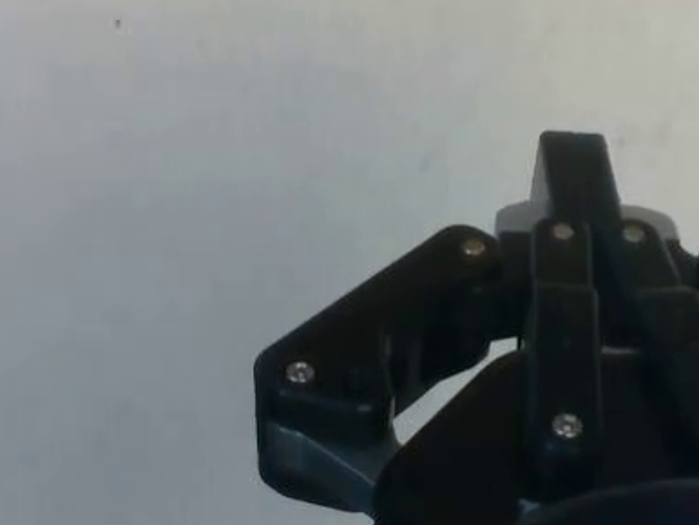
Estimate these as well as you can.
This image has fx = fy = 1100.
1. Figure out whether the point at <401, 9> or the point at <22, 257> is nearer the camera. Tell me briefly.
The point at <401, 9>, it seems.
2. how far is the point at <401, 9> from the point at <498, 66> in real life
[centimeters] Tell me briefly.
Around 4.6 cm, point to point.
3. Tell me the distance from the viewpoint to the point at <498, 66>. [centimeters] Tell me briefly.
Looks like 45.6 cm.
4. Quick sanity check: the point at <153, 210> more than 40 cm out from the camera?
Yes
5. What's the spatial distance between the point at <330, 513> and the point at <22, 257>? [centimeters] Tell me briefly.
Estimated: 20.0 cm.
